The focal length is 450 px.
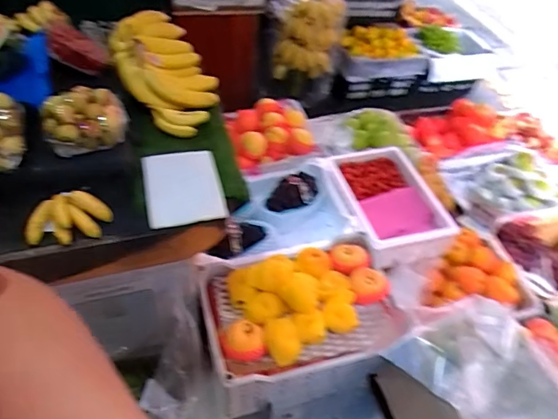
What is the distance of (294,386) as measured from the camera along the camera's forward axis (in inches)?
46.28

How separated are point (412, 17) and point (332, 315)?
2.10 metres

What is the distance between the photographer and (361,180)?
155.3 centimetres

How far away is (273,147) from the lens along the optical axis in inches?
60.31

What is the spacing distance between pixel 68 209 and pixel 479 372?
948mm

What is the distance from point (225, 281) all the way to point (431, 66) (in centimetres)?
183.7

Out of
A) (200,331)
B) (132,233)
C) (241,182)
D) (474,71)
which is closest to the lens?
(132,233)

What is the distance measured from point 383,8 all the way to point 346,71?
475 millimetres

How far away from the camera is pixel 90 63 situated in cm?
99.2

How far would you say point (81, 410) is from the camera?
0.926 feet

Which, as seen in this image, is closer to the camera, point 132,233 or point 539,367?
point 132,233

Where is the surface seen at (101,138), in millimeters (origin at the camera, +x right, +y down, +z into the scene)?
(-342, -137, 849)

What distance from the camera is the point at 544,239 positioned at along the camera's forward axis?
1696 mm

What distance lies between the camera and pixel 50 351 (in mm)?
310

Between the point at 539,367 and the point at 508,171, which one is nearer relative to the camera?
the point at 539,367

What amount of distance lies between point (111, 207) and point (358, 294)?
2.274 ft

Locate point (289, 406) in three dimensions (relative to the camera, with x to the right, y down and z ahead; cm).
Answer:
(2.6, 53.2, 124.9)

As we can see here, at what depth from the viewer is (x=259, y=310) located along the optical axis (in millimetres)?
1180

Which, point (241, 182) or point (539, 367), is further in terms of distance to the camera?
point (539, 367)

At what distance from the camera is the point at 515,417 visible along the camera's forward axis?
1.03 metres

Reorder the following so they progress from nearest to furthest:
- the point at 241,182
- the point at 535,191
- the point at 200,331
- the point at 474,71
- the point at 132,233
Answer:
the point at 132,233
the point at 241,182
the point at 200,331
the point at 535,191
the point at 474,71

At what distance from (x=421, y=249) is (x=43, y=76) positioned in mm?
1157

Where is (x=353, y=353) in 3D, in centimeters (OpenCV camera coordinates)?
(18.5, 35.6, 113.9)
